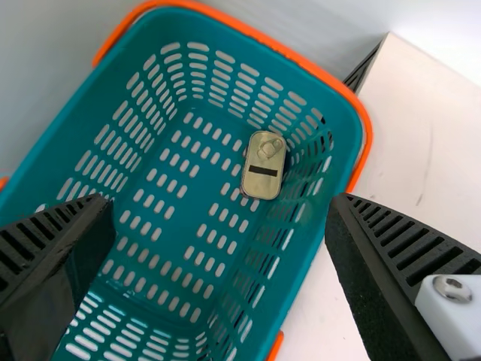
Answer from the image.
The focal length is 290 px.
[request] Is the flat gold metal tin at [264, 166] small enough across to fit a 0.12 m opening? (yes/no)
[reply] yes
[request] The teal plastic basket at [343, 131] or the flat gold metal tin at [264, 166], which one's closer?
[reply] the teal plastic basket
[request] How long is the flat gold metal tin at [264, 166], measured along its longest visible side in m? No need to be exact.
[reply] 0.10 m
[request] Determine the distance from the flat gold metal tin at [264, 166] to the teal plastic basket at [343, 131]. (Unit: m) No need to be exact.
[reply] 0.14 m
